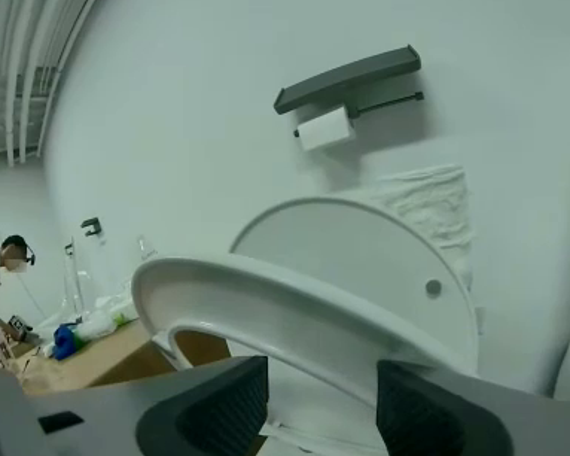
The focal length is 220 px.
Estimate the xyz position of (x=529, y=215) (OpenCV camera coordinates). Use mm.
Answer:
(495, -40, 305)

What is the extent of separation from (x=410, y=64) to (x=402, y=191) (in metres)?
0.28

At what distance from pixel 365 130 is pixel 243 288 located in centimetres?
46.3

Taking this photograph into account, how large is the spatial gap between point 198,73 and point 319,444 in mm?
969

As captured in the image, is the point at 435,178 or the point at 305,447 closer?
the point at 435,178

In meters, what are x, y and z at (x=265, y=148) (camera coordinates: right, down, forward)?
(-0.053, -0.206, 0.580)

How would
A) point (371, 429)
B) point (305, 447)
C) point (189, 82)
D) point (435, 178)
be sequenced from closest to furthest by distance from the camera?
point (435, 178) → point (371, 429) → point (305, 447) → point (189, 82)

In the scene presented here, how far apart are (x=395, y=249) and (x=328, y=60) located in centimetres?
46.9

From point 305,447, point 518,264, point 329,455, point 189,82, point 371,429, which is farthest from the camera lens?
point 189,82

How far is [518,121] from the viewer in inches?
11.05

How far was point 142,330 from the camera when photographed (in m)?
0.48

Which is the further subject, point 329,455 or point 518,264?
point 518,264

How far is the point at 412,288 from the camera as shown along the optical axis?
187 mm

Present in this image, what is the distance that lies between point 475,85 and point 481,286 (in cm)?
43.7

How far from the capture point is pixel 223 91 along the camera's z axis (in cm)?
60.1

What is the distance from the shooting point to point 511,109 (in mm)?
284

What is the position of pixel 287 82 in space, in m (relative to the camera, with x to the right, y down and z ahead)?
(-0.002, -0.349, 0.503)

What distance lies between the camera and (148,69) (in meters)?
0.75

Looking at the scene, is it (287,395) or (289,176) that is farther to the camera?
(289,176)

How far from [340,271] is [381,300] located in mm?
53

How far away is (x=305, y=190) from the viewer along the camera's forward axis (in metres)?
0.55

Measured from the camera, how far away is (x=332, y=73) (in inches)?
16.21

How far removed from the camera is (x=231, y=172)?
2.149 ft
